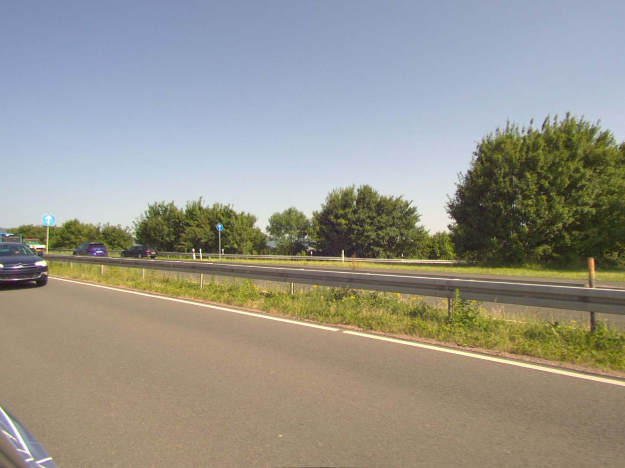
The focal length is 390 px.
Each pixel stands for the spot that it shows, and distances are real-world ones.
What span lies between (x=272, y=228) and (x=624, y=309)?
152ft

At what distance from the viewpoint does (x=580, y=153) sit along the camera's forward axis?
24186 mm

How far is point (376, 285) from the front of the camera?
7360 mm

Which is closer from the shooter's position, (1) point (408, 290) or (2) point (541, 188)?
(1) point (408, 290)

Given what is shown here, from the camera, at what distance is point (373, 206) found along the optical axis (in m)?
44.7

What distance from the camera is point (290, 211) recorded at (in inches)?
1925

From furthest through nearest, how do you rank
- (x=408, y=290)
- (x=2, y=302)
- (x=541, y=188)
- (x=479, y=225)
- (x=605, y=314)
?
(x=479, y=225) > (x=541, y=188) > (x=2, y=302) > (x=408, y=290) > (x=605, y=314)

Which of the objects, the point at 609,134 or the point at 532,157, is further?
the point at 609,134

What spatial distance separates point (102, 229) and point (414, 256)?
2058 inches

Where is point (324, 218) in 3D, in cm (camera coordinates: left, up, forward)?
(-146, 180, 4653)

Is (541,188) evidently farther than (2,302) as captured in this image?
Yes

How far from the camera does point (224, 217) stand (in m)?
49.4

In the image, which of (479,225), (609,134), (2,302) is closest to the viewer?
(2,302)

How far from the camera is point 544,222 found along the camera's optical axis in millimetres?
23542

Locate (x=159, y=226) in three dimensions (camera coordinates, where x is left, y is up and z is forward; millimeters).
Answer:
(19872, 997, 51090)

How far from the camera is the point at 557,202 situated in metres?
27.2

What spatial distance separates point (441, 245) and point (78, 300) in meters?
45.3

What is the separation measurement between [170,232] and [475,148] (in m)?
37.9

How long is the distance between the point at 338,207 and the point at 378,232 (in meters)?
5.32

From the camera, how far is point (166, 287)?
41.1 ft

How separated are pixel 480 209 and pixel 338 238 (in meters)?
20.7

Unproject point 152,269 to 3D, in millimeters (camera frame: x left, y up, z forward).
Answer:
(5519, -1187, 13565)

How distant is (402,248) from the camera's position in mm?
47916
